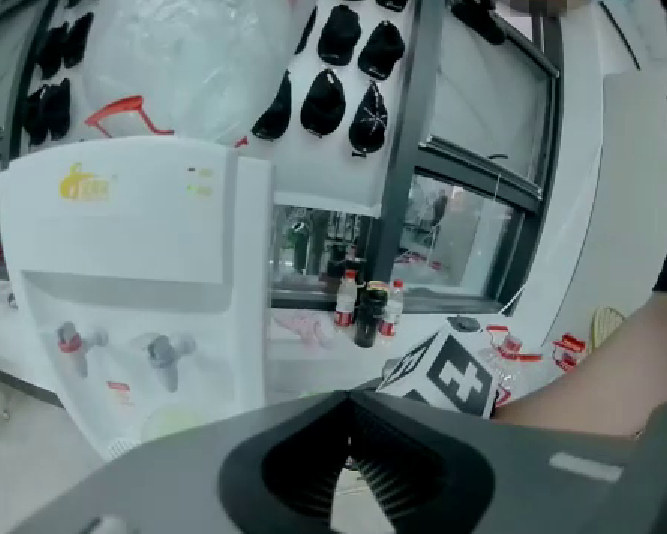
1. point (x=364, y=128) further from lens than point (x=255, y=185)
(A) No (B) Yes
(B) Yes
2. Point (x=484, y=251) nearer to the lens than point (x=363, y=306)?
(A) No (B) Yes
(A) No
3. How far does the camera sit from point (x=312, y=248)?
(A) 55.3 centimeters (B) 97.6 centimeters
(B) 97.6 centimeters
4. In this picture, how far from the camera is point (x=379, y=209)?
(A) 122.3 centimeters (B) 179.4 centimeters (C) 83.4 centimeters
(C) 83.4 centimeters
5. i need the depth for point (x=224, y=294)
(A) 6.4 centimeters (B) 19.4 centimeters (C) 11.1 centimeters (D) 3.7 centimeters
(B) 19.4 centimeters
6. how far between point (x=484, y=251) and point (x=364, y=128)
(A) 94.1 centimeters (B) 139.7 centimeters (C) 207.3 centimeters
(A) 94.1 centimeters
